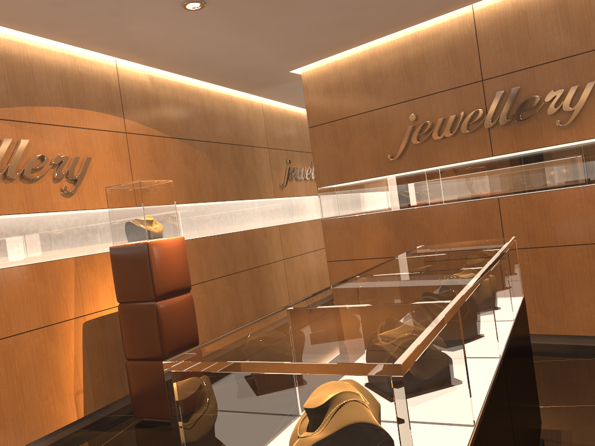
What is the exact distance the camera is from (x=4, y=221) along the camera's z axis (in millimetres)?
3947

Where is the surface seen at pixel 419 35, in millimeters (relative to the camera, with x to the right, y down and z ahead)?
(1273, -1956, 5362)

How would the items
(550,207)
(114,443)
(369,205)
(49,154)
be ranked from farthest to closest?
(369,205)
(550,207)
(49,154)
(114,443)

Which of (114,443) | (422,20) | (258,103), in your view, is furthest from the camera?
(258,103)

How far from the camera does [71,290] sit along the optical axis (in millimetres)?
4391

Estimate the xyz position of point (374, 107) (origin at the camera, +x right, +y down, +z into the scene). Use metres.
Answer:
(0.86, -1.30, 5.76)

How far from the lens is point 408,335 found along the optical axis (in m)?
1.17

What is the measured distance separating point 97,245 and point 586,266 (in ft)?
14.5

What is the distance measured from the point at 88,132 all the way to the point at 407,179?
10.7 feet

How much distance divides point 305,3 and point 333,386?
13.1 ft

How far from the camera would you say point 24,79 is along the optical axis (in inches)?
167

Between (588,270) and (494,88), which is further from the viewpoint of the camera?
(494,88)

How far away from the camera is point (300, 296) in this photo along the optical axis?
26.1 feet

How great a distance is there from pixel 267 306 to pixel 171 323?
2.93 m

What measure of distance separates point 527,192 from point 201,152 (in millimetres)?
3622

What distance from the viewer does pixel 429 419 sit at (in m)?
1.10

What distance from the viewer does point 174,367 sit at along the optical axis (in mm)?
1238

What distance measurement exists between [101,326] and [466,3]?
14.8 feet

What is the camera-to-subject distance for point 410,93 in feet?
18.0

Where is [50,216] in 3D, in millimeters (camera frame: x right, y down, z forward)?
(-2059, -56, 4302)

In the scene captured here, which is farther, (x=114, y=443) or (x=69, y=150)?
(x=69, y=150)

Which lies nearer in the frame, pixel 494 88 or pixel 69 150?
pixel 69 150

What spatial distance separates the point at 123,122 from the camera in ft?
16.8
